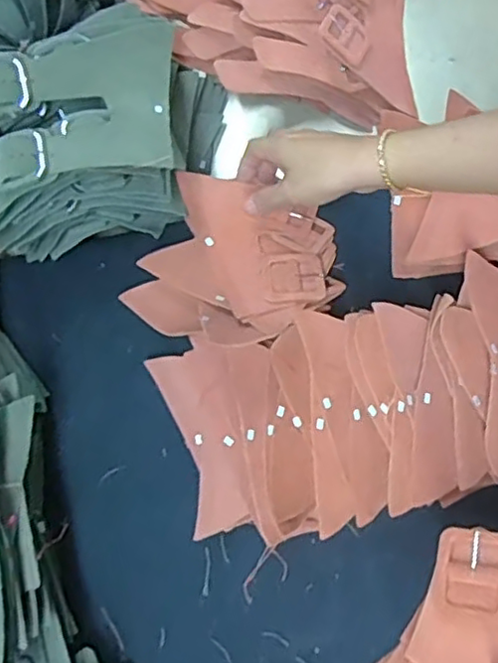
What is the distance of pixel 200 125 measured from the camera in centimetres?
62.2

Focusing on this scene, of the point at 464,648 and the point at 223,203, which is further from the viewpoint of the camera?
the point at 223,203

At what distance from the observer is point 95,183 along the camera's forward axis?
1.684 ft

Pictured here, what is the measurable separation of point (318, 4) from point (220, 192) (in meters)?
0.201

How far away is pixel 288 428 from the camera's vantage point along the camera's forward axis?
51.4cm

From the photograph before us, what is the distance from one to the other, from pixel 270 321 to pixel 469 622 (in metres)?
0.246

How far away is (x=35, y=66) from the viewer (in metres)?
0.483

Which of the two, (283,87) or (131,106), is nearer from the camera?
(131,106)

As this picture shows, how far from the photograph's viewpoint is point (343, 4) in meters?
0.559

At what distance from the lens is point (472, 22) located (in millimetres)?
594

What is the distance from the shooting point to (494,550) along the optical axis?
39.0 centimetres

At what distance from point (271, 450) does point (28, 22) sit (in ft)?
1.399

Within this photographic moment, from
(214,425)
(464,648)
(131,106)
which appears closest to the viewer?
(464,648)

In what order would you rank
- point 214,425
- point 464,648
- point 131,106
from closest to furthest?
point 464,648, point 131,106, point 214,425

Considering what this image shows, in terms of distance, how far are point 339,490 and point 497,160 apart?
274 millimetres

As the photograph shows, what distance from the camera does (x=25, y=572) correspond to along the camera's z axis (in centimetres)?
50.8

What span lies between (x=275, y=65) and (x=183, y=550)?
0.434 metres

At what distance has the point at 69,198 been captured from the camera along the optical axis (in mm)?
520

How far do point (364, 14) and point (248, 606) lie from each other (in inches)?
21.59

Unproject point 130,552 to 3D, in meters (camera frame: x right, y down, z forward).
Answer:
(-0.093, 0.180, 0.586)

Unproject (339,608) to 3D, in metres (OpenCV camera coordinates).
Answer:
(0.081, 0.228, 0.565)

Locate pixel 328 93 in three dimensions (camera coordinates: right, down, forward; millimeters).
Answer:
(77, -230, 579)
